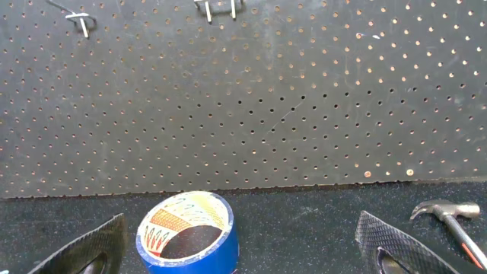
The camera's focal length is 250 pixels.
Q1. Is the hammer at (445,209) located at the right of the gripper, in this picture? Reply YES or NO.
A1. YES.

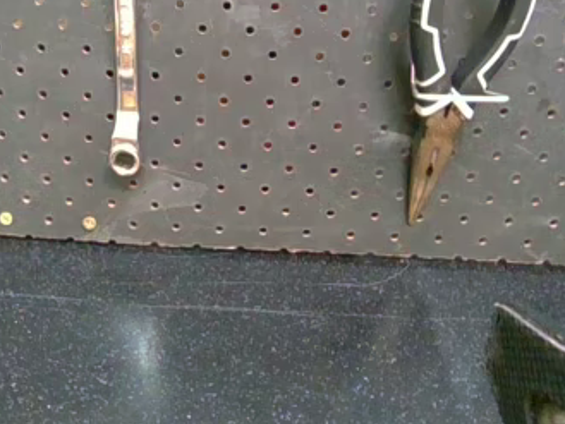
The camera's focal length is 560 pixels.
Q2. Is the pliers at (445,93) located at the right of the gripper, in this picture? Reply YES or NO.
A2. YES.

